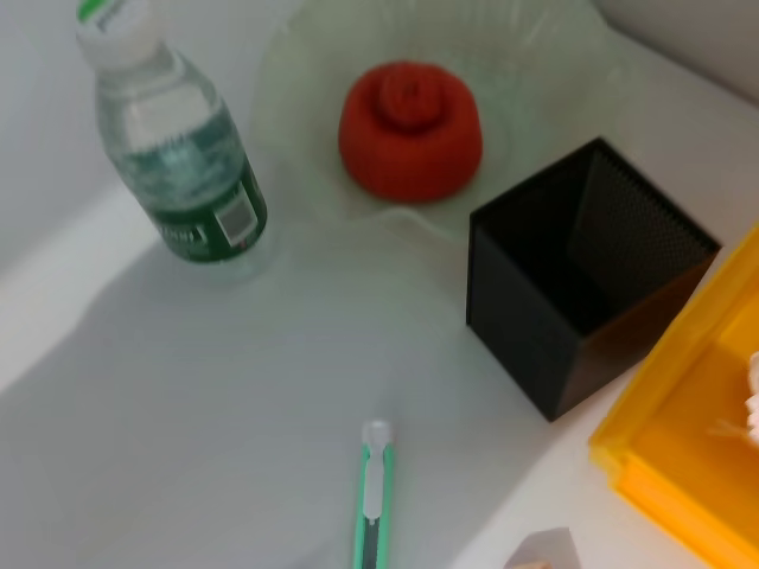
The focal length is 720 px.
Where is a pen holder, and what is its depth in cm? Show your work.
Pixel: (586, 261)
Endpoints: (486, 344), (664, 196)
Size in pixels = sqrt((664 - 486)^2 + (344 - 196)^2) = 231 px
Actual size ≈ 11.5 cm
Distance = focal length * actual size / size in pixels = 720 * 11.5 / 231 = 35.8 cm
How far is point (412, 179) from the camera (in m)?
0.404
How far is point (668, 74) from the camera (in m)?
0.474
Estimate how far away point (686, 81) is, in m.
0.470
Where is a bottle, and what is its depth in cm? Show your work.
Pixel: (170, 136)
Endpoints: (116, 168), (224, 103)
Size in pixels = sqrt((224 - 116)^2 + (168 - 103)^2) = 126 px
Actual size ≈ 5.7 cm
Distance = focal length * actual size / size in pixels = 720 * 5.7 / 126 = 32.6 cm
